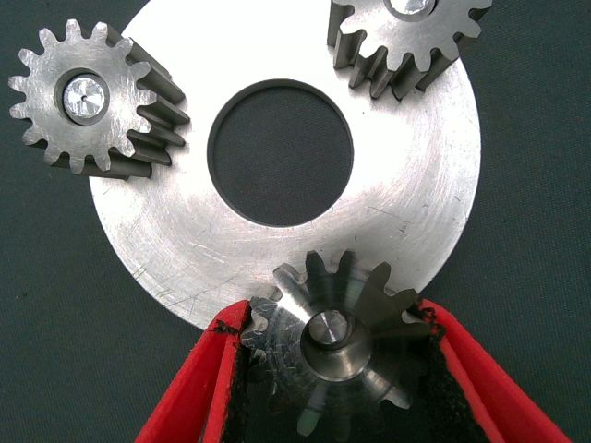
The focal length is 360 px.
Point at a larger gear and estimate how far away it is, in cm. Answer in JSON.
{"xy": [331, 337], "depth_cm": 8.1}
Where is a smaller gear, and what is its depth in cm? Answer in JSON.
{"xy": [103, 113], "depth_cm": 10.1}
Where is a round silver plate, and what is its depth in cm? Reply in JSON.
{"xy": [201, 258], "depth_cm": 12.9}
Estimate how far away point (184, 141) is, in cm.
12.5
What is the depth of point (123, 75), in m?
0.10
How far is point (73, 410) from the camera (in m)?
0.14
